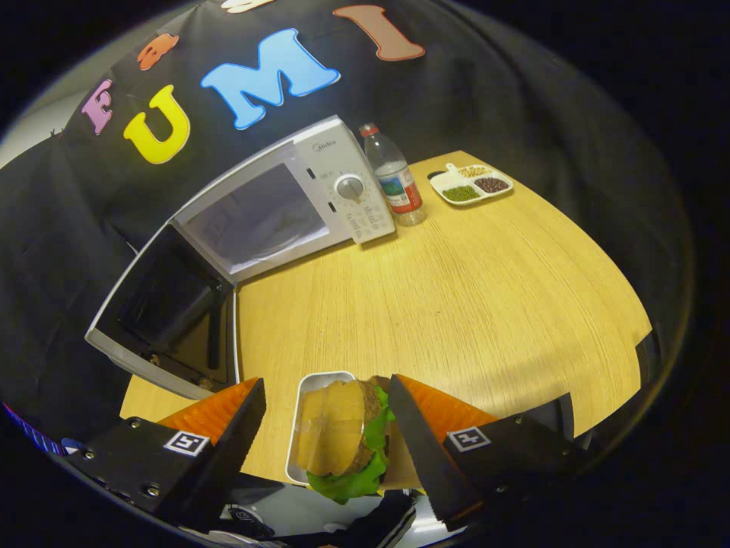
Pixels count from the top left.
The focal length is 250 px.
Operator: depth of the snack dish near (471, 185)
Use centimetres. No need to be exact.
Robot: 43 centimetres
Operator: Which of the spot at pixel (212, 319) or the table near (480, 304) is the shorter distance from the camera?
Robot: The table near (480, 304)
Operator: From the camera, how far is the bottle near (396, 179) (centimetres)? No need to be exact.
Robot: 37 centimetres
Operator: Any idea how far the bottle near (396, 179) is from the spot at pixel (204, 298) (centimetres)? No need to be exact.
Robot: 38 centimetres
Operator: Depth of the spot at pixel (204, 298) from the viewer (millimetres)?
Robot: 347 millimetres
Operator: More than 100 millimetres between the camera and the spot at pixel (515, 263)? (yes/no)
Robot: Yes
